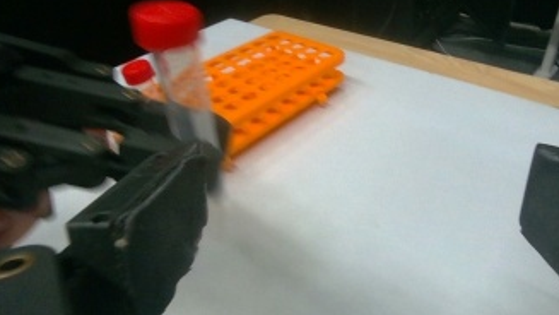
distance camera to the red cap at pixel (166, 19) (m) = 0.116
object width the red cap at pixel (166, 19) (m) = 0.021
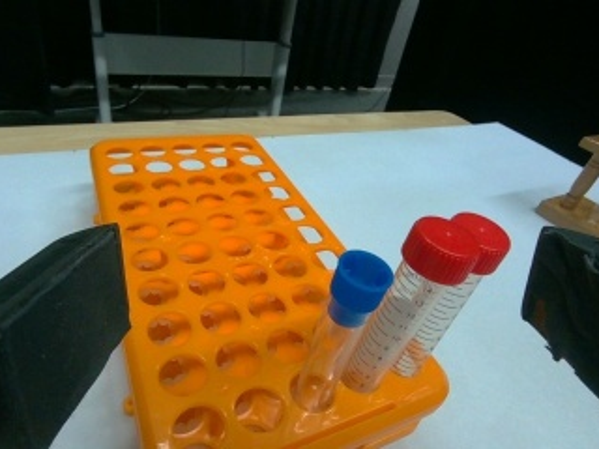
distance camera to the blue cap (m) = 0.115
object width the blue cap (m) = 0.014
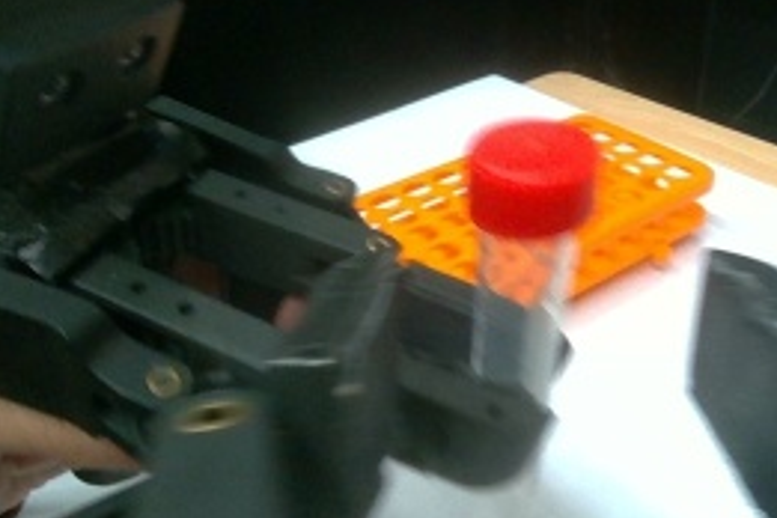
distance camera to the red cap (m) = 0.092
